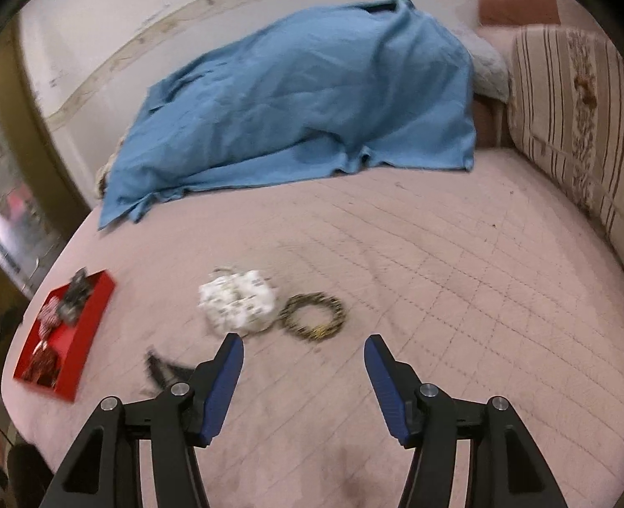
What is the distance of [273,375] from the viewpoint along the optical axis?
0.686 ft

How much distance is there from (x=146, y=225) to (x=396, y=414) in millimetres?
596

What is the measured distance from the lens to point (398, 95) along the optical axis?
1.368ft

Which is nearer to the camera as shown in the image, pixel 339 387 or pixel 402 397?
pixel 402 397

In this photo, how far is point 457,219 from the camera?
1.003 ft

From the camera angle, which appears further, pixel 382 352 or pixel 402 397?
pixel 382 352

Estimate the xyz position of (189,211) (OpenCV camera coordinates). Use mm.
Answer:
(-252, -92, 484)

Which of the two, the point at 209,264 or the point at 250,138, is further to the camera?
the point at 250,138

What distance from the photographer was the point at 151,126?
60.0 centimetres

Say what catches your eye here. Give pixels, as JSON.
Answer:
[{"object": "dark gold bracelet", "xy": [313, 316]}, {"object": "striped cushion", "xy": [580, 129]}]

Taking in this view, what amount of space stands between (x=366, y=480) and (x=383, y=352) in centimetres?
12.1

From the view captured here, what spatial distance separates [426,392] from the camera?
0.238 feet

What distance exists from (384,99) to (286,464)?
56.2 cm

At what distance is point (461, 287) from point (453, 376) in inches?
3.86

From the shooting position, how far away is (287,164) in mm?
495

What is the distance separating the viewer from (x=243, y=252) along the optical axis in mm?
345

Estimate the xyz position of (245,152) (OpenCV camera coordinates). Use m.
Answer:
(-0.139, -0.217, 0.506)

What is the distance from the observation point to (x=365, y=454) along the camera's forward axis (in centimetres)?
14.2
